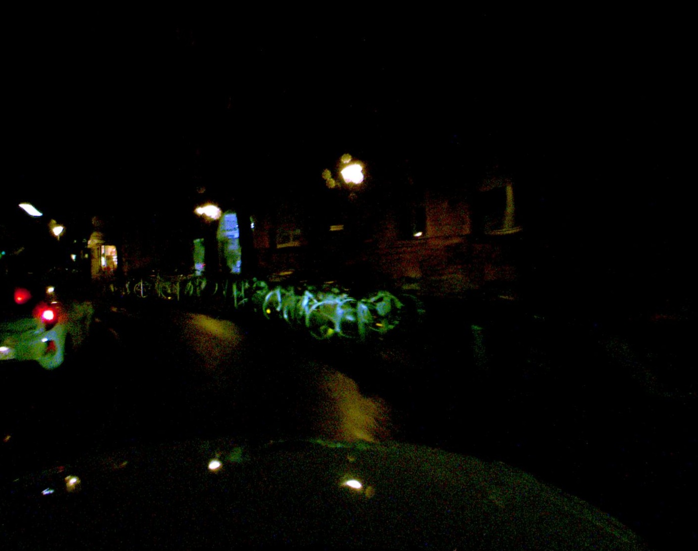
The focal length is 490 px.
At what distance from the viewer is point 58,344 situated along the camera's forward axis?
554 cm

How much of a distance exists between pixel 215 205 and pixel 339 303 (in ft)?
52.2

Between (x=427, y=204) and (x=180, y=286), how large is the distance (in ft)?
29.8

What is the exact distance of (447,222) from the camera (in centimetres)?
1370

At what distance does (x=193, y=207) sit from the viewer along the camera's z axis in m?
24.6

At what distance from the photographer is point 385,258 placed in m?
15.9

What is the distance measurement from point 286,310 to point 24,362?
519 centimetres

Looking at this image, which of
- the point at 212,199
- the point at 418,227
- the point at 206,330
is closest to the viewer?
the point at 206,330

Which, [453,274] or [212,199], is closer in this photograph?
[453,274]

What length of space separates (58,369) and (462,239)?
10063mm

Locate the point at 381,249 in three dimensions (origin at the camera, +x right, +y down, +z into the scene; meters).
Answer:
(1.02, -0.84, 16.04)

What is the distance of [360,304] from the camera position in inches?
344

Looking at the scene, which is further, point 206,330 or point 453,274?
point 453,274

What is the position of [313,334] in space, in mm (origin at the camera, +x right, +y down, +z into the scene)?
(-654, 1071, 8968)

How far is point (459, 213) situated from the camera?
13199 mm

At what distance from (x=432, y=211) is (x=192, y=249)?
595 inches

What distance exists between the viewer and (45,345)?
541 cm

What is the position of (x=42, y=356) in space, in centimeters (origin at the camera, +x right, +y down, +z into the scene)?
(-368, 99, 542)

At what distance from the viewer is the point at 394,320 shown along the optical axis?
9254mm

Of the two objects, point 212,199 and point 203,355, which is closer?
point 203,355

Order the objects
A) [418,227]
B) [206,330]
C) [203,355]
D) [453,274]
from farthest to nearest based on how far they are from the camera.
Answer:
[418,227]
[453,274]
[206,330]
[203,355]

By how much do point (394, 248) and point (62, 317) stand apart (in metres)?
11.0

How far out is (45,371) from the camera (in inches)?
213
